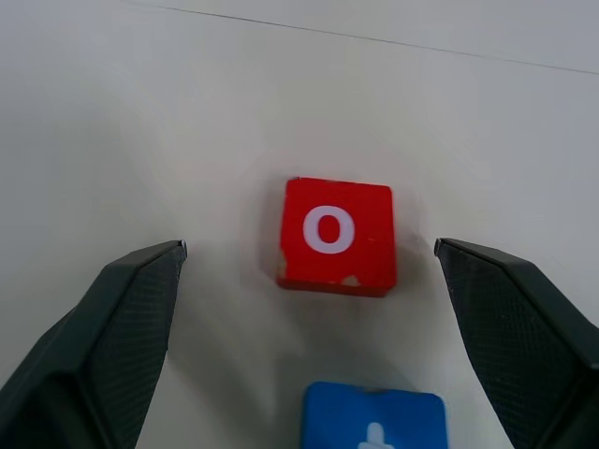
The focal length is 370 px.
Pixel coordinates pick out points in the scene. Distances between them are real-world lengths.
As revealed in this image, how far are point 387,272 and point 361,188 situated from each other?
26 mm

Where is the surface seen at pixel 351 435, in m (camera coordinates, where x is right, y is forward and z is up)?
(0.013, 0.081, -0.047)

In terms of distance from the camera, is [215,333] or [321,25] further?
[321,25]

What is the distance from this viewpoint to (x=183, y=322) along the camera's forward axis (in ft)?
0.318

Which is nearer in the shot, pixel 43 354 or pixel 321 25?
pixel 43 354

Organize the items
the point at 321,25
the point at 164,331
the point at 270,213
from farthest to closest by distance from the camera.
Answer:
the point at 321,25 → the point at 270,213 → the point at 164,331

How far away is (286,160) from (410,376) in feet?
0.241

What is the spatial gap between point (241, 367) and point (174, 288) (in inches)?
1.03

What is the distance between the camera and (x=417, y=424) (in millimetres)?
82

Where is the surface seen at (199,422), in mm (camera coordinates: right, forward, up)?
(-22, 87, -47)

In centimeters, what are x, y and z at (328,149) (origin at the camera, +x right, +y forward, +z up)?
(1.1, 12.5, 2.5)

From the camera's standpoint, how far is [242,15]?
0.153m

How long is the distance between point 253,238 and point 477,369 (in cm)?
6.6

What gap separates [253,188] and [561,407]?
0.293 ft

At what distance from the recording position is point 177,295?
0.099 metres

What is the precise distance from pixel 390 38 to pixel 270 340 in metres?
0.130

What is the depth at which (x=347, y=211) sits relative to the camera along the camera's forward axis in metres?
0.105

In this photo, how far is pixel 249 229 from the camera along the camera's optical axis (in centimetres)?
11.0

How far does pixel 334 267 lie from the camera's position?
3.86 inches

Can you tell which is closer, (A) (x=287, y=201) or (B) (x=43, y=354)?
(B) (x=43, y=354)

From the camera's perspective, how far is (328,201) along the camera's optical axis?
0.106 metres

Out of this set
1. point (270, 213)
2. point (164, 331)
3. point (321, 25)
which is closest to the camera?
point (164, 331)

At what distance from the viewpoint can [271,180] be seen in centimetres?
11.8
